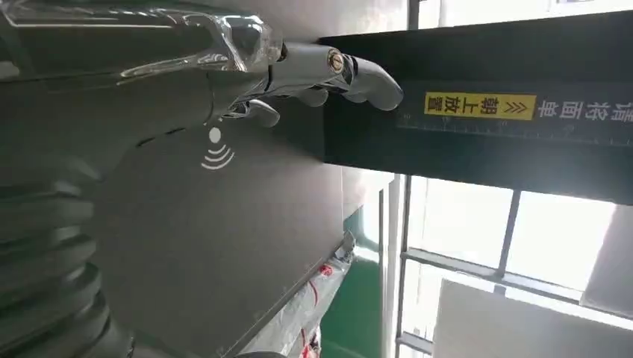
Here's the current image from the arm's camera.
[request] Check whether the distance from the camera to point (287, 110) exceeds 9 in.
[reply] yes
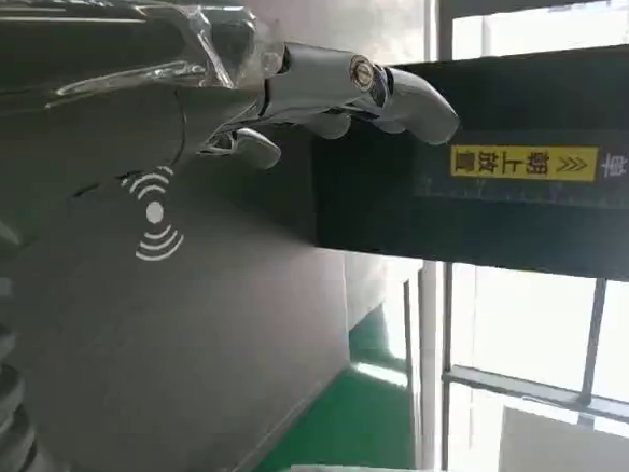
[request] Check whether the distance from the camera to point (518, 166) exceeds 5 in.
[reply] yes
